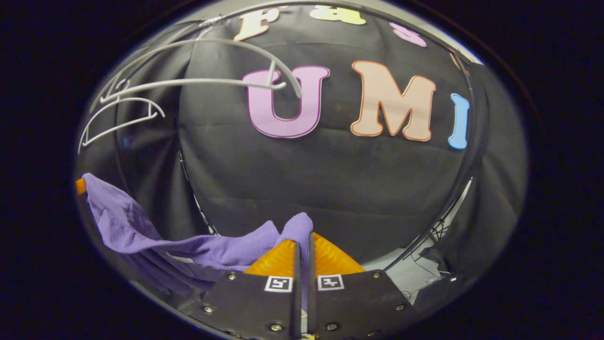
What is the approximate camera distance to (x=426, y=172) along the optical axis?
19.24 inches

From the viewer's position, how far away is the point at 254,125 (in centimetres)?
48.3

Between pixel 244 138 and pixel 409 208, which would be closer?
pixel 244 138

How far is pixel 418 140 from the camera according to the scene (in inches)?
17.09

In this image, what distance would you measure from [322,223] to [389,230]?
380mm

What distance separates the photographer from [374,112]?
1.344 feet

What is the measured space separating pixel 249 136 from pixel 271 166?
14.9cm

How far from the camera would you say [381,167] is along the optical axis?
1.662 ft

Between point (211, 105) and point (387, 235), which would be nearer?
point (211, 105)

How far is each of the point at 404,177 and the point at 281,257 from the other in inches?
23.64

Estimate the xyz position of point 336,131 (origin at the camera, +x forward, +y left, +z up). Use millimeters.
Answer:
(473, -110, 157)

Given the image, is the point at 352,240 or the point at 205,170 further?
the point at 352,240

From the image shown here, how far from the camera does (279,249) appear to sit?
10.6 centimetres

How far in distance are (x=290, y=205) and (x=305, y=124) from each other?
1.221ft

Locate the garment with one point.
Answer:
(141, 231)

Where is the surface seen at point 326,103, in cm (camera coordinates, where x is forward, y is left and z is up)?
(43.4, -7.4, 25.6)

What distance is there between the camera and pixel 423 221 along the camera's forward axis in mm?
622

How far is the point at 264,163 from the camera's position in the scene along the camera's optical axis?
54.5 cm
